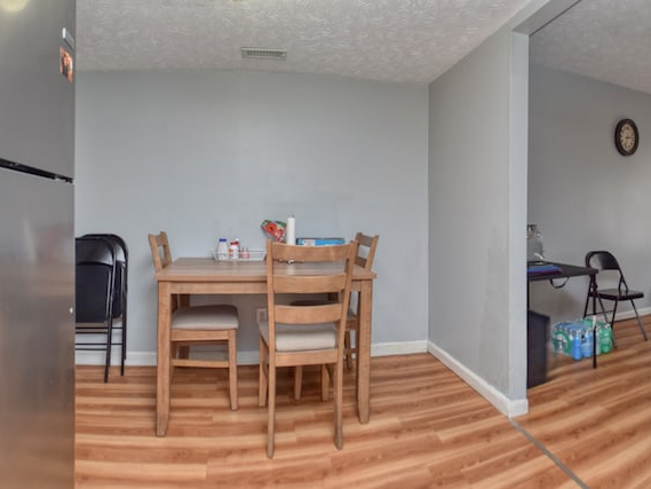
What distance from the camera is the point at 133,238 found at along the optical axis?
2.76m

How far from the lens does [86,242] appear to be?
2651 millimetres

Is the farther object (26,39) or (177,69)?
(177,69)

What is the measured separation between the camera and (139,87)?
2.72 m

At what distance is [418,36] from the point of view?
2.29 metres

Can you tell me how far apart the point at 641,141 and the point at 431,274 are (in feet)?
8.12

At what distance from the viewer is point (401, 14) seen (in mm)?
2058

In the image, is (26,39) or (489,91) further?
(489,91)

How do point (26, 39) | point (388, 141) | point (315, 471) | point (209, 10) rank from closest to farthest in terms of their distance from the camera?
point (26, 39), point (315, 471), point (209, 10), point (388, 141)

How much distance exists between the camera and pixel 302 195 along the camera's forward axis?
9.56 feet

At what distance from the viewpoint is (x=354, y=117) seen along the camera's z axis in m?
2.96

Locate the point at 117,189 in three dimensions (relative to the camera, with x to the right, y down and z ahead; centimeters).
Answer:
(-155, -41, 273)

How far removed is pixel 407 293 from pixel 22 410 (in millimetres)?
2706

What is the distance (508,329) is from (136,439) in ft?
6.74

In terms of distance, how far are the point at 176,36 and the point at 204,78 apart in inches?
20.0

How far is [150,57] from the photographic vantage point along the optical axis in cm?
252

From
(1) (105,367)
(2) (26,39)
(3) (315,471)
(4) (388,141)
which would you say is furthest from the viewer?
(4) (388,141)

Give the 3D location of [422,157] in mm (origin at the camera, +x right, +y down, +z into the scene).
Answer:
(793, -710, 3078)

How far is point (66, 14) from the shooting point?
0.88 m

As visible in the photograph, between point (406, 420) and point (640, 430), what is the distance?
1177 mm

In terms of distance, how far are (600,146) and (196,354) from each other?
157 inches

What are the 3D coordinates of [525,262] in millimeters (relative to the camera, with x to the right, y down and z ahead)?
(1134, 104, 2154)

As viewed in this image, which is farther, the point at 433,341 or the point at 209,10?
the point at 433,341
